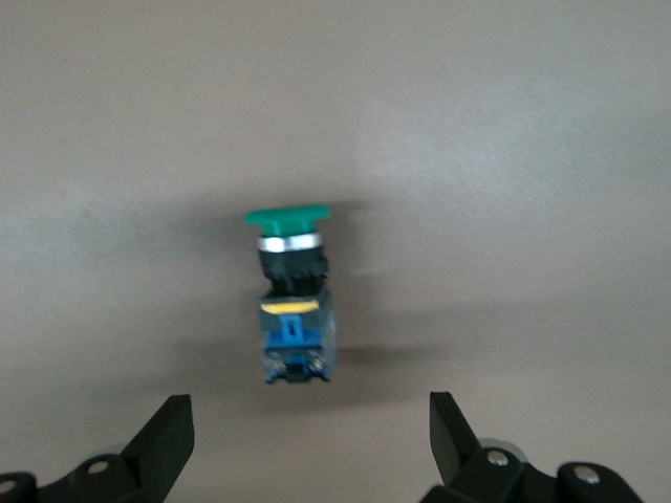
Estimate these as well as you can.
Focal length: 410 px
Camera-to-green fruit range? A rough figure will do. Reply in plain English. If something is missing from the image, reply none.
none
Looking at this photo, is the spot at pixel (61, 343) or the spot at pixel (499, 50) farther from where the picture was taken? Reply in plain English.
The spot at pixel (61, 343), by depth.
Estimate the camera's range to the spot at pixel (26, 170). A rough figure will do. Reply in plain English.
22 centimetres.
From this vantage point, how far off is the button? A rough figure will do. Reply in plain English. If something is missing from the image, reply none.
18 centimetres.
